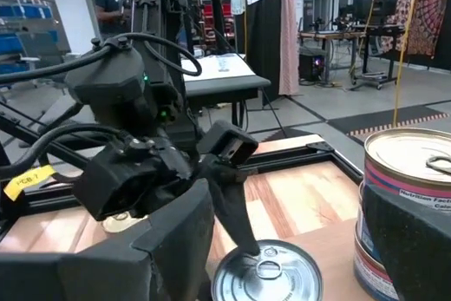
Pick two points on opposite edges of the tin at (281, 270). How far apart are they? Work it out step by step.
Actual size ≈ 7.9 cm
Edge pixels: (217, 270), (319, 270)
Size in the image = 319 - 217 = 102 px
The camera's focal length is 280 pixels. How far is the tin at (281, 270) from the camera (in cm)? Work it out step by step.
Distance = focal length × actual size / size in the image = 280 × 7.9 / 102 = 21.7 cm
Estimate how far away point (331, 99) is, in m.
4.178
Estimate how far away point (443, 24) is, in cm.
500.2
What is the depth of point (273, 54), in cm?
355.5
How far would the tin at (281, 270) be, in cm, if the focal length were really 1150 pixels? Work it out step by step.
Distance = focal length × actual size / size in the image = 1150 × 7.9 / 102 = 89.1 cm
